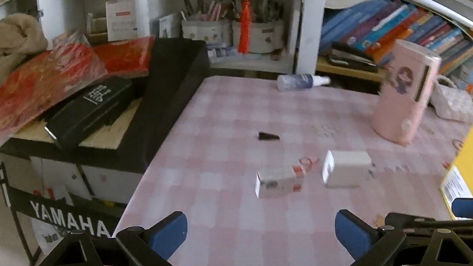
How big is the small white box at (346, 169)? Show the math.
True size ≈ 6.2 cm
Opposite edges: (322, 169), (372, 170)
Size in pixels = √((372 - 322)² + (170 - 169)²) = 50 px
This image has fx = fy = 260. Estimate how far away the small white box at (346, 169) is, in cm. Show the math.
Distance from the camera = focal length · true size / size in pixels = 260 · 6.2 / 50 = 32.2 cm
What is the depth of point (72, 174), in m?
0.884
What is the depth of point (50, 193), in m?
0.805
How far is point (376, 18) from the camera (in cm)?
53.1
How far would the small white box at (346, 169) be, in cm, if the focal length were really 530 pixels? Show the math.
Distance from the camera = focal length · true size / size in pixels = 530 · 6.2 / 50 = 65.7 cm
